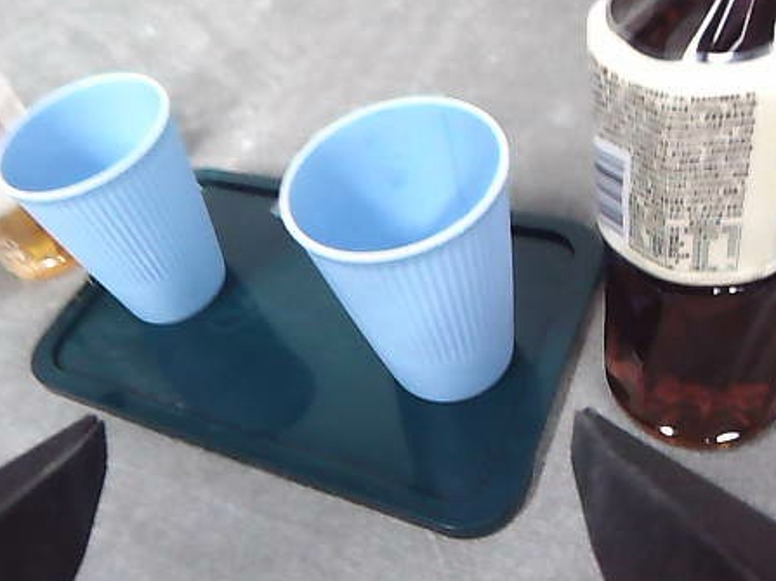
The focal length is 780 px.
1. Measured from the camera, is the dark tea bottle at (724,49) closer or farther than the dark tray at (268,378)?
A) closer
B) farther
A
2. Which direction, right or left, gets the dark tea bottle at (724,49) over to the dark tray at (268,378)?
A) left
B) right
A
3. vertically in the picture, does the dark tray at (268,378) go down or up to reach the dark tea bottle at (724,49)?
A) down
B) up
B
